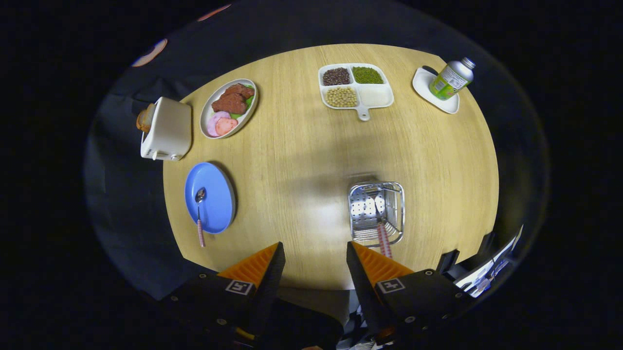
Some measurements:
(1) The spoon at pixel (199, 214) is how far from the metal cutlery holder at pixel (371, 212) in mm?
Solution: 444mm
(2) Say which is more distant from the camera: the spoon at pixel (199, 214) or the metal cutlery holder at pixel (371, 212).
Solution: the spoon
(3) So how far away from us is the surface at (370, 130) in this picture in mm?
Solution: 283mm
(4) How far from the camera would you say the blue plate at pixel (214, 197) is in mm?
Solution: 357mm
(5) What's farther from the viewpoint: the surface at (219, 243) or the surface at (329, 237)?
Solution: the surface at (219, 243)
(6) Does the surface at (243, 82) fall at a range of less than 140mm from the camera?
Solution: no
